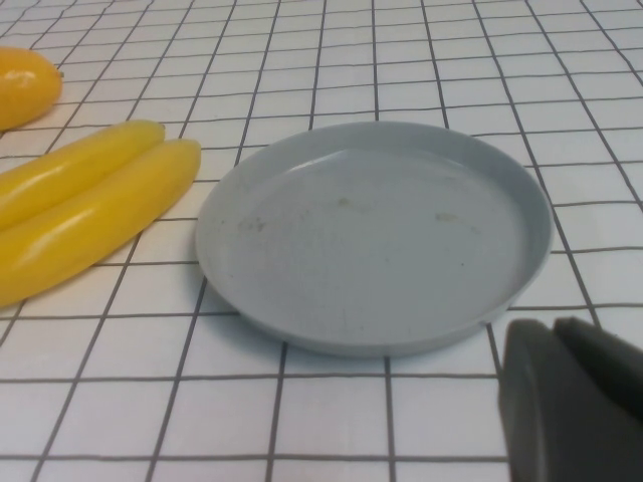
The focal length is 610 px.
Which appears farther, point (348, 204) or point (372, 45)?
point (372, 45)

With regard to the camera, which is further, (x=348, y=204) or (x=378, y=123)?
(x=378, y=123)

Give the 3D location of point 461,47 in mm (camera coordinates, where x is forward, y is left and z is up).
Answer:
(526, -122, 177)

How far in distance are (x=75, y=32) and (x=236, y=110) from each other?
0.274 metres

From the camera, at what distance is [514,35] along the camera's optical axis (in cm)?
53.4

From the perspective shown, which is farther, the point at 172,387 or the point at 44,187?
the point at 44,187

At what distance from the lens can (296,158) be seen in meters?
0.405

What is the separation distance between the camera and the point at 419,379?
0.906 feet

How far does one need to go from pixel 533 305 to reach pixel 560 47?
30.0 centimetres

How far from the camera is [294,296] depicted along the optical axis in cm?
32.0

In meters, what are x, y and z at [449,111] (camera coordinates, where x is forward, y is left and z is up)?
(0.449, -0.096, 0.105)

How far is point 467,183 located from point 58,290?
248 millimetres

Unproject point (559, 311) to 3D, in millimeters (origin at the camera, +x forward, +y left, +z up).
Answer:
(298, -116, -28)

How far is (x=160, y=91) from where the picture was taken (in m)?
0.519

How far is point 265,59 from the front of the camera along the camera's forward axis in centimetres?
54.6

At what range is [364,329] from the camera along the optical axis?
29.9 centimetres

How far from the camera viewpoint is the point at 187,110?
48.9 cm

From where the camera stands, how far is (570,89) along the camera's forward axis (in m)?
0.456

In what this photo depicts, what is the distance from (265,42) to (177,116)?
14.4cm

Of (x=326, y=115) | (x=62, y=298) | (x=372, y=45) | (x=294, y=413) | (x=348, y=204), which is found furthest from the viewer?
(x=372, y=45)

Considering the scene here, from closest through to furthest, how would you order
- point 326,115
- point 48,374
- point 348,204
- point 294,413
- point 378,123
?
point 294,413 → point 48,374 → point 348,204 → point 378,123 → point 326,115

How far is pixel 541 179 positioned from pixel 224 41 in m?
0.346

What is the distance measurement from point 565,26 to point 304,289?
37.9 cm
